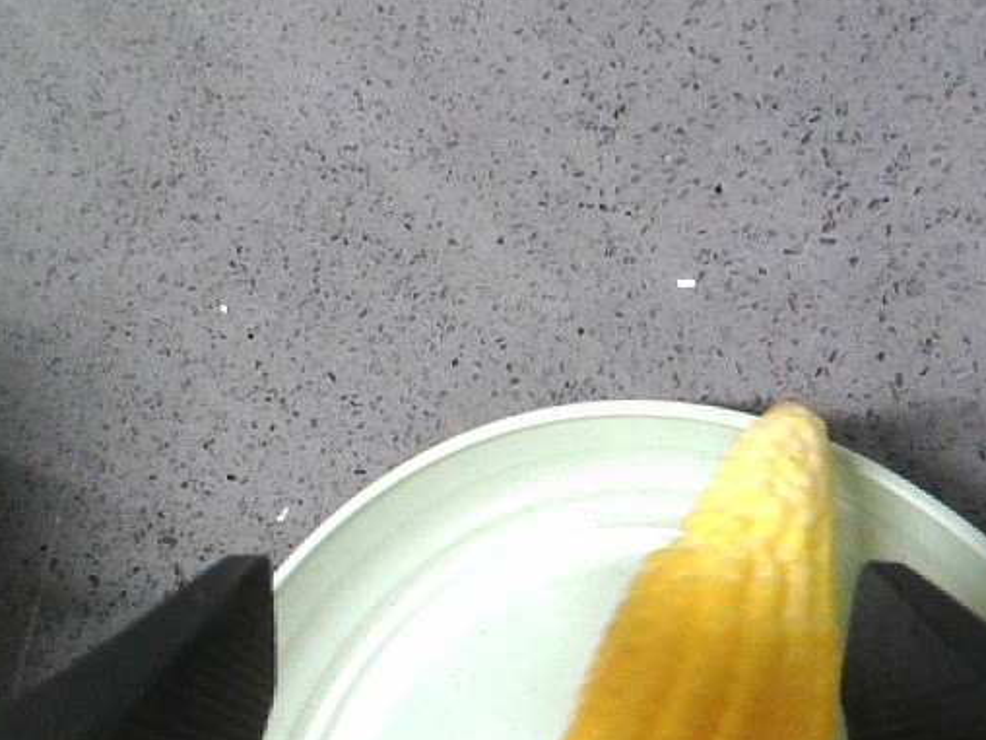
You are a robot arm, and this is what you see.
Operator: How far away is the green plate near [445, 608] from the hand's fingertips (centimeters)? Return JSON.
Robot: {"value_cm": 10.5}
